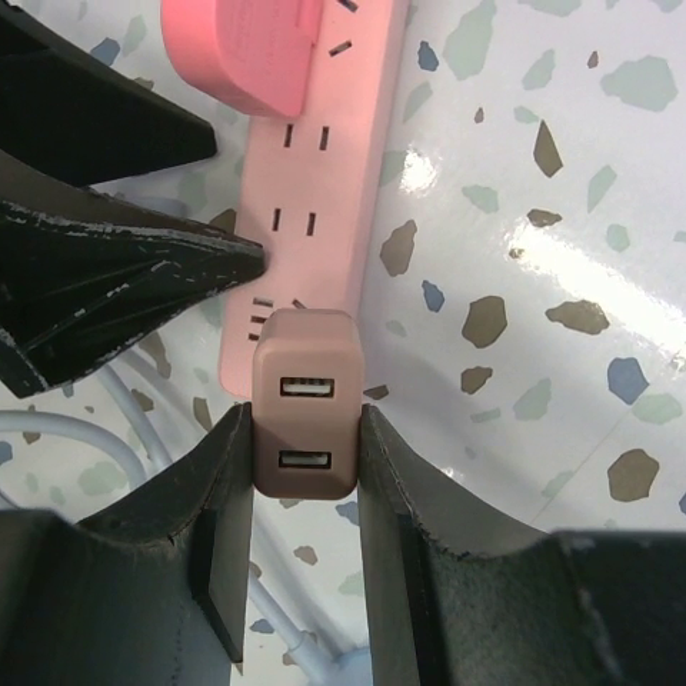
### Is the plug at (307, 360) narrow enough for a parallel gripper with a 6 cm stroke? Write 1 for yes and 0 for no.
1

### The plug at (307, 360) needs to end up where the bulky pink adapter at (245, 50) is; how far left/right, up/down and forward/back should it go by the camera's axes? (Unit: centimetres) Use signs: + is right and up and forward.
[-1.6, +8.0, +1.7]

